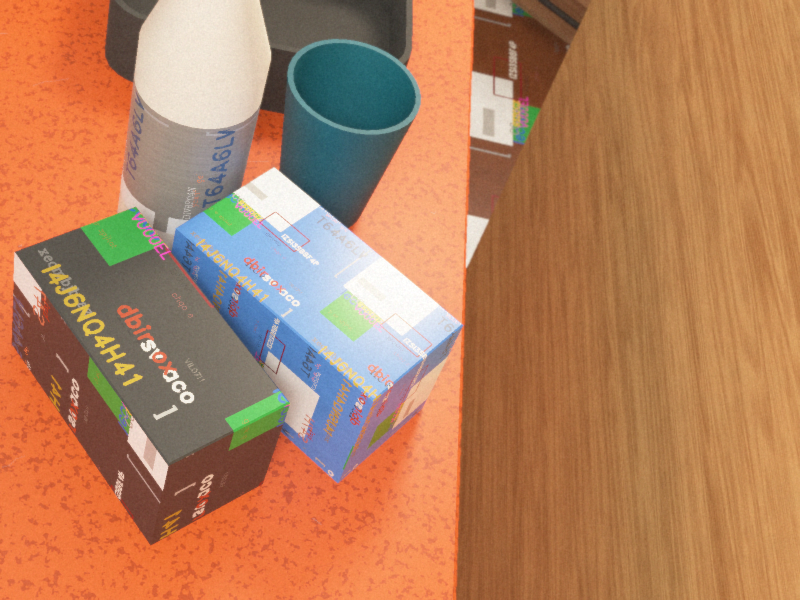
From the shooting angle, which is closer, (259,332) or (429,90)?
(259,332)

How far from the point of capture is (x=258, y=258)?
0.579m

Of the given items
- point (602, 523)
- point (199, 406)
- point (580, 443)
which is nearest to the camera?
point (199, 406)

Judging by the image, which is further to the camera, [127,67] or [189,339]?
[127,67]

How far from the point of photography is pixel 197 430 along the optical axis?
516 millimetres

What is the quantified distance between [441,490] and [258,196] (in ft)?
0.560

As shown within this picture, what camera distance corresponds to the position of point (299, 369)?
22.51 inches

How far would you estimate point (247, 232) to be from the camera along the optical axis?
0.587 metres

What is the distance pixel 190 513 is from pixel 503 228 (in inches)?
24.50

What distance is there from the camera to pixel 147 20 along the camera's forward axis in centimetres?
55.4

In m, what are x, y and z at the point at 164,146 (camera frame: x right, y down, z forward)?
(-0.109, -0.071, 0.575)

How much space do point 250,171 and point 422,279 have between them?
0.118 metres

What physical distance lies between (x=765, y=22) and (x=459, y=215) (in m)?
0.203

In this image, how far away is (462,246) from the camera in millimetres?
722

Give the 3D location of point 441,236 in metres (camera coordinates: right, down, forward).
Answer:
(0.024, -0.037, 0.723)

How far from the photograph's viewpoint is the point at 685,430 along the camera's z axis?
639 mm

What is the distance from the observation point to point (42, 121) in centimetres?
69.8

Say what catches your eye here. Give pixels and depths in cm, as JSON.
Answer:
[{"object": "box", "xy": [318, 317], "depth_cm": 56.7}]
